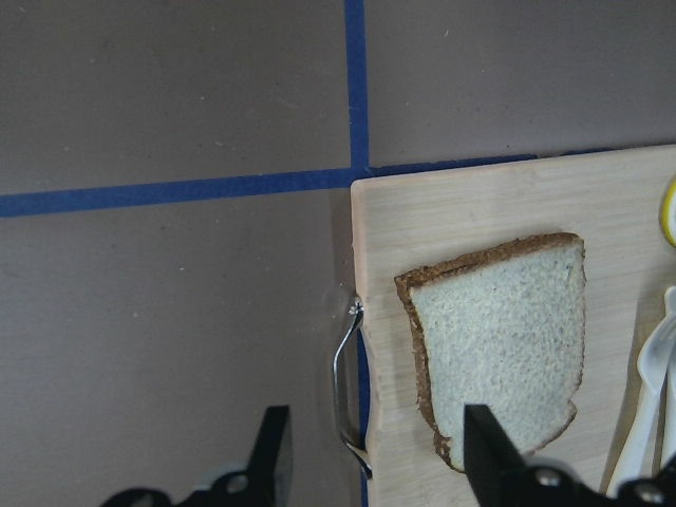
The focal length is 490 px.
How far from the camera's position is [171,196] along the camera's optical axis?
0.770 feet

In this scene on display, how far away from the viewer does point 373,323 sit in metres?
0.26

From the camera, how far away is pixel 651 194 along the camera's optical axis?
289 millimetres

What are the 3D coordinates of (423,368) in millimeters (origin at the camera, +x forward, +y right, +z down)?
(267, 45, 62)

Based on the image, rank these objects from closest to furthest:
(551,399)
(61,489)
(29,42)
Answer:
1. (29,42)
2. (61,489)
3. (551,399)

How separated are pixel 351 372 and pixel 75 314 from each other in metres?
0.15

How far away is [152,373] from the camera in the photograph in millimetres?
254

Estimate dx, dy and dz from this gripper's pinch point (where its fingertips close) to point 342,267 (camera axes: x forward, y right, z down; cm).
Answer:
(10.7, -1.0, -5.0)

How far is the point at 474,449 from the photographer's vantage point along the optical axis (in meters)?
0.14

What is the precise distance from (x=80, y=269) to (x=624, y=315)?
1.030 ft

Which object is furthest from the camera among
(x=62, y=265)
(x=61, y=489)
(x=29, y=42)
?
(x=61, y=489)

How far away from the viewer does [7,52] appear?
8.02 inches

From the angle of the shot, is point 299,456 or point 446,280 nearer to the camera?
point 446,280

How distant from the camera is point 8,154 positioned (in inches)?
8.39

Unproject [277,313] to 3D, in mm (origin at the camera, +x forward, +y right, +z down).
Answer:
(263, -34, 32)

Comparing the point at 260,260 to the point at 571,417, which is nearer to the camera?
the point at 260,260

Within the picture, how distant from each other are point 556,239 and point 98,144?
0.23 meters

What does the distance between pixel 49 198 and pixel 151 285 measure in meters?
0.06

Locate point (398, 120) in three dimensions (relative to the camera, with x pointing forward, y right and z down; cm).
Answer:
(25.3, 3.0, -6.8)

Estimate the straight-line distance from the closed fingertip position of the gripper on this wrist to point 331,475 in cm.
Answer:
16.0

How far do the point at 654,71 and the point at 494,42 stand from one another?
0.11m

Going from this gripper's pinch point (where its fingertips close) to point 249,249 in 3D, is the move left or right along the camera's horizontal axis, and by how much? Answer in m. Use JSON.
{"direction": "left", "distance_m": 0.058}

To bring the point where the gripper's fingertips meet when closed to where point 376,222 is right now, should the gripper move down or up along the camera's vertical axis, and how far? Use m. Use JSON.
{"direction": "up", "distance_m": 0.074}

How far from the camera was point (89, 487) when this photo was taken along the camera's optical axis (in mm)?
262

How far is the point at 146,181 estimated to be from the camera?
230mm

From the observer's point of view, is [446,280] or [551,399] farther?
[551,399]

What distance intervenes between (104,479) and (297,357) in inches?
4.77
